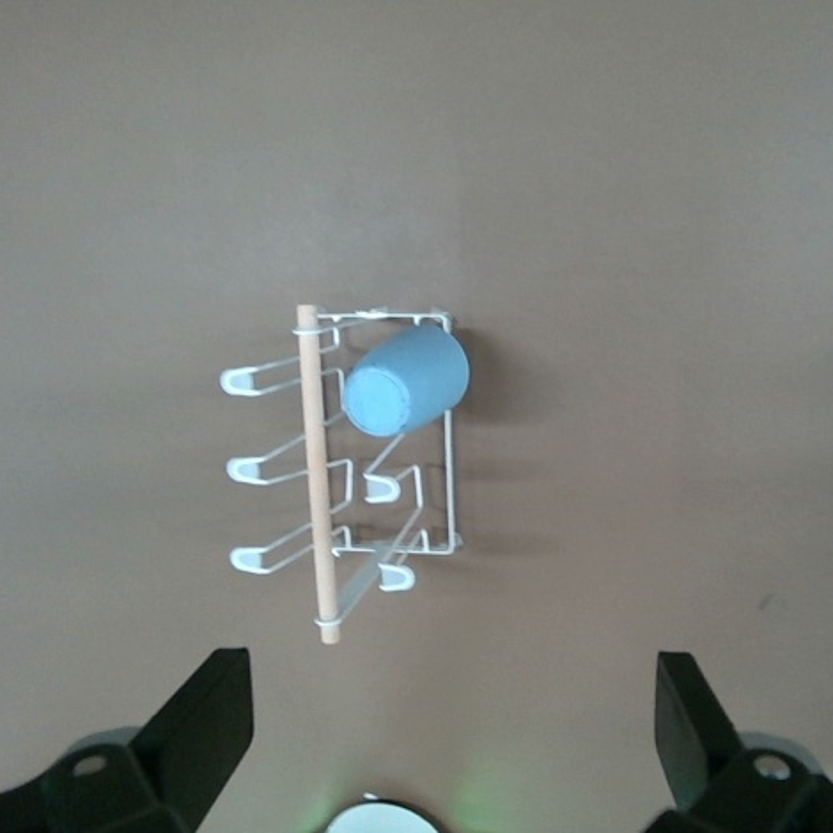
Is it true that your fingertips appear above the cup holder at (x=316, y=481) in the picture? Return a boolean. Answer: false
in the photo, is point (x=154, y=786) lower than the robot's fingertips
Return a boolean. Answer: true
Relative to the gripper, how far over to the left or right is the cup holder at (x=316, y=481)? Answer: 11.9 cm to the left
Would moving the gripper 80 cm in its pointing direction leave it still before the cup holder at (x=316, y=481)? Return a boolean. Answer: false
